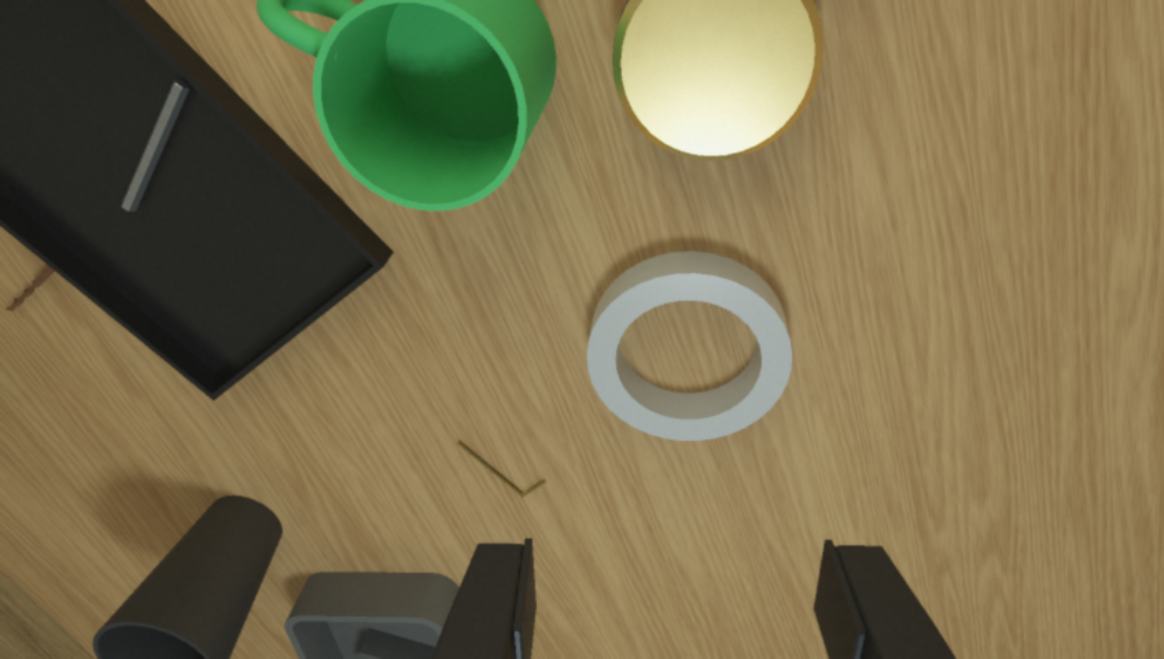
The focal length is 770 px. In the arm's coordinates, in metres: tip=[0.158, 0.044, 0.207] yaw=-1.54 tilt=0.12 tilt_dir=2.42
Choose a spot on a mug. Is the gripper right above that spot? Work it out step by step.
Mug: at (424, 89)
Where the gripper would land: (680, 101)
Error right in the image ≈ -0.119 m
Error up in the image ≈ -0.004 m
Image right, in the arm's axes = (cos(yaw), sin(yaw)) = (cos(-1.54), sin(-1.54)) = (0.031, -1.000)
Image up, in the arm's axes = (-sin(yaw), cos(yaw)) = (1.000, 0.031)
Move = error right × image right + error up × image up = -0.119 × (0.031, -1.000) + (-0.004) × (1.000, 0.031) = (-0.008, 0.119) m
Target = tip + move = (0.158, 0.044) + (-0.008, 0.119) = (0.150, 0.163) m
Length of the move = √((-0.008)² + 0.119²) = 0.119 m
Lined up (within 0.02 m)? 0.119 ≥ 0.02, so no
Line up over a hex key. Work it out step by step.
Hex key: at (500, 475)
Where the gripper would land: (680, 101)
Error right in the image ≈ -0.104 m
Error up in the image ≈ -0.249 m
Image right, in the arm's axes = (cos(yaw), sin(yaw)) = (cos(-1.54), sin(-1.54)) = (0.031, -1.000)
Image up, in the arm's axes = (-sin(yaw), cos(yaw)) = (1.000, 0.031)
Move = error right × image right + error up × image up = -0.104 × (0.031, -1.000) + (-0.249) × (1.000, 0.031) = (-0.252, 0.096) m
Target = tip + move = (0.158, 0.044) + (-0.252, 0.096) = (-0.094, 0.140) m
Length of the move = √((-0.252)² + 0.096²) = 0.270 m
Lined up already (within 0.02 m)? 0.270 ≥ 0.02, so no
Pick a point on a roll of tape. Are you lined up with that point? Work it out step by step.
Roll of tape: at (689, 407)
Where the gripper would land: (680, 101)
Error right in the image ≈ 0.014 m
Error up in the image ≈ -0.178 m
Image right, in the arm's axes = (cos(yaw), sin(yaw)) = (cos(-1.54), sin(-1.54)) = (0.031, -1.000)
Image up, in the arm's axes = (-sin(yaw), cos(yaw)) = (1.000, 0.031)
Move = error right × image right + error up × image up = 0.014 × (0.031, -1.000) + (-0.178) × (1.000, 0.031) = (-0.178, -0.020) m
Target = tip + move = (0.158, 0.044) + (-0.178, -0.020) = (-0.020, 0.024) m
Length of the move = √((-0.178)² + (-0.020)²) = 0.179 m
Lined up (within 0.02 m)? 0.179 ≥ 0.02, so no
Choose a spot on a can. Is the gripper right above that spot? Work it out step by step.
Can: at (717, 72)
Where the gripper would land: (680, 101)
Error right in the image ≈ 0.014 m
Error up in the image ≈ 0.012 m
Image right, in the arm's axes = (cos(yaw), sin(yaw)) = (cos(-1.54), sin(-1.54)) = (0.031, -1.000)
Image up, in the arm's axes = (-sin(yaw), cos(yaw)) = (1.000, 0.031)
Move = error right × image right + error up × image up = 0.014 × (0.031, -1.000) + 0.012 × (1.000, 0.031) = (0.012, -0.014) m
Target = tip + move = (0.158, 0.044) + (0.012, -0.014) = (0.170, 0.030) m
Length of the move = √(0.012² + (-0.014)²) = 0.018 m
Lined up (within 0.02 m)? 0.018 < 0.02, so yes
